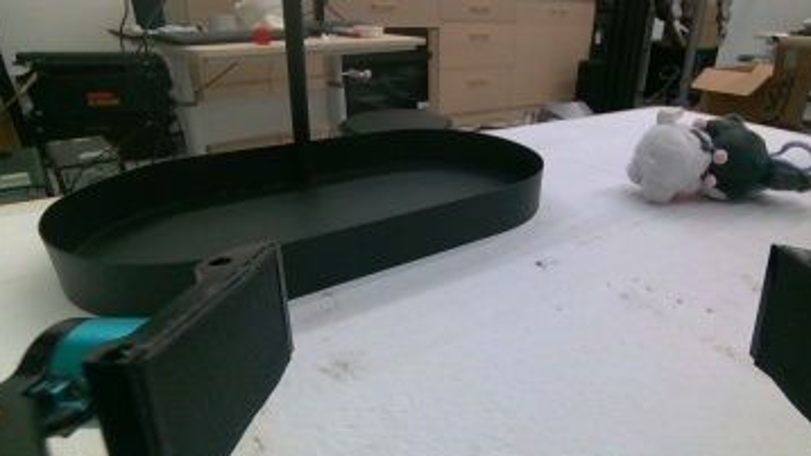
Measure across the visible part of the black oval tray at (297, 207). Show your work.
Actual size: about 25.7 cm
Edges: (48, 253), (540, 188)
Size in pixels = sqrt((540 - 48)^2 + (253 - 188)^2) = 496 px
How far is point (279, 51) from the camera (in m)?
1.313
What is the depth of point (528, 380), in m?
0.192
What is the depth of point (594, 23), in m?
3.516
